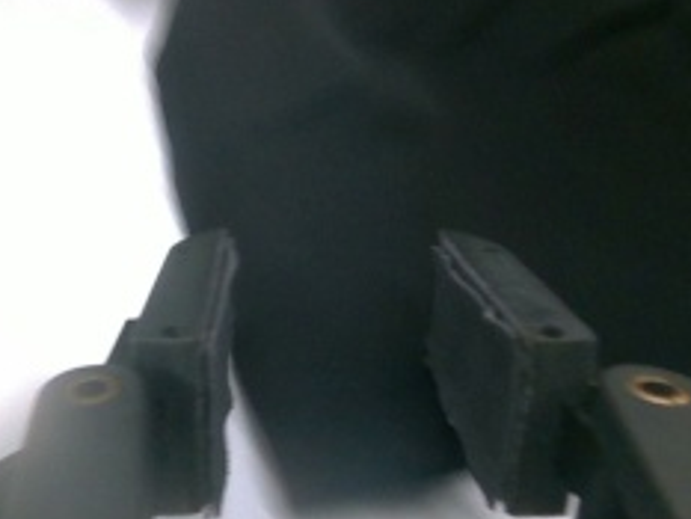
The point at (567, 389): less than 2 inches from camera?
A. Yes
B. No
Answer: B
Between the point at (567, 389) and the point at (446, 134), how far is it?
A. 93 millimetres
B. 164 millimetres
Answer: A
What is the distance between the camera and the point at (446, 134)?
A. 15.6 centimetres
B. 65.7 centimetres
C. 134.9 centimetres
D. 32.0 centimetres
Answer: A
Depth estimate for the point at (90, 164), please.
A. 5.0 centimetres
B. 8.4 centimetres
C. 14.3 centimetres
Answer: C
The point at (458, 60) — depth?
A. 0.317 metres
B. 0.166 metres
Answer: B
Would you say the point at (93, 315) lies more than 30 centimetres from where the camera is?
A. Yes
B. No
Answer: B
